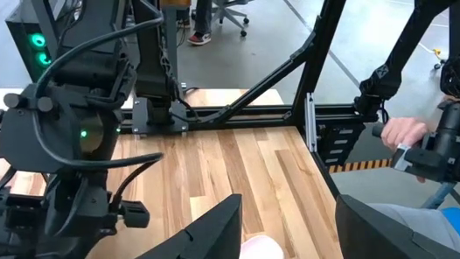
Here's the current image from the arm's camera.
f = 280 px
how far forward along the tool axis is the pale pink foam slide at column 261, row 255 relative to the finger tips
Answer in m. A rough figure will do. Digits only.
0.31
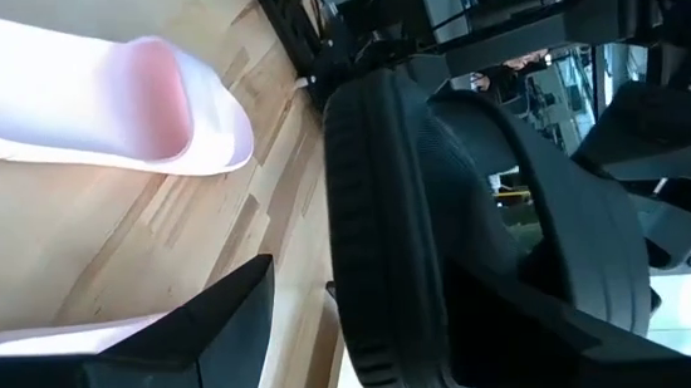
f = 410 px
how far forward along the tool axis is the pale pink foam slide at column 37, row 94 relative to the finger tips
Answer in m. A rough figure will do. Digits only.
0.16
